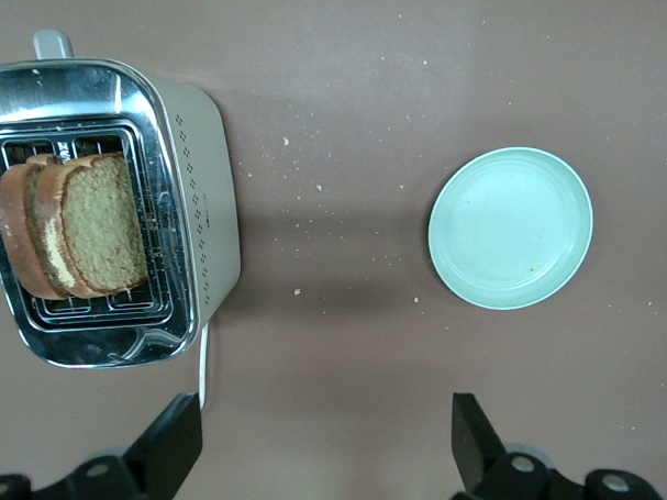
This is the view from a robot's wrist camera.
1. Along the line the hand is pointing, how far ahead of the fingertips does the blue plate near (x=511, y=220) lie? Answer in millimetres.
The blue plate near (x=511, y=220): 366 millimetres.
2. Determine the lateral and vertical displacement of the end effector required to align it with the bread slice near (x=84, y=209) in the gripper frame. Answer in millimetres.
It's 183 millimetres left and 73 millimetres up in the gripper's frame.
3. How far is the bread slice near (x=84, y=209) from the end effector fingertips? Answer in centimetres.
The bread slice near (x=84, y=209) is 24.4 centimetres away.
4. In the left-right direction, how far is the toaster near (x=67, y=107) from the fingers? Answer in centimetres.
Probably 20.0 centimetres left.
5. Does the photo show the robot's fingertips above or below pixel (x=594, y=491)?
In the photo, the robot's fingertips are above pixel (x=594, y=491).
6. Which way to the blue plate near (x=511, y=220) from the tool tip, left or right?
Hmm, right.
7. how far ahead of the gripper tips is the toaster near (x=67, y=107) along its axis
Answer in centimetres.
15.7 centimetres or so.
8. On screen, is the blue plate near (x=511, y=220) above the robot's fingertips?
Yes.
